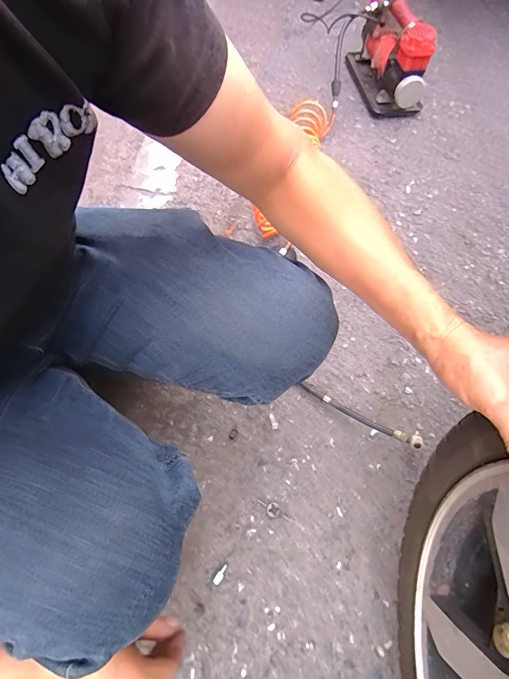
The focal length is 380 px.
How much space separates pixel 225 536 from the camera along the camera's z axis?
0.54m

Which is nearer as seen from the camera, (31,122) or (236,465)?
(31,122)

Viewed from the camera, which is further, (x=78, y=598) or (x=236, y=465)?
(x=236, y=465)

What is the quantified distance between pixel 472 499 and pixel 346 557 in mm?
269

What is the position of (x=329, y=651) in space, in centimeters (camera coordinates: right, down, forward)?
(9.6, 40.0, 47.7)

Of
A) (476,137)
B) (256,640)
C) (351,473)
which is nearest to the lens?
(256,640)

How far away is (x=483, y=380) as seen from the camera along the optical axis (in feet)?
0.88

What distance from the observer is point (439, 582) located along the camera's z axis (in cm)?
36.4

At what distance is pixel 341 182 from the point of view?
0.34 meters

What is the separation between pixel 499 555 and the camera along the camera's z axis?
28.2 centimetres

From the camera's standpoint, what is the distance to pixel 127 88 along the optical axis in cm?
22.4

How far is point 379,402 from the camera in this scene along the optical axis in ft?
2.08

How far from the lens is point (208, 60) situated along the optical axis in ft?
0.78

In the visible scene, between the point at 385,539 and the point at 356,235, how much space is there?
44.1cm

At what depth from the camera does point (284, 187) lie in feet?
1.11

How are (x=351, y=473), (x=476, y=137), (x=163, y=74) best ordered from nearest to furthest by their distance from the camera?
(x=163, y=74) < (x=351, y=473) < (x=476, y=137)

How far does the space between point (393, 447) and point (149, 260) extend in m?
0.47

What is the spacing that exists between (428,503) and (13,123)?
44.6 centimetres

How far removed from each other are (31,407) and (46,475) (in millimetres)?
79

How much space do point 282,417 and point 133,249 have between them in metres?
0.37

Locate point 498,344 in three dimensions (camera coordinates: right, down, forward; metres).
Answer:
(0.185, 0.004, 0.285)

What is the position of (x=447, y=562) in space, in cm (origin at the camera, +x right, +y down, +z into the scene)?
(18.6, 21.6, 36.1)
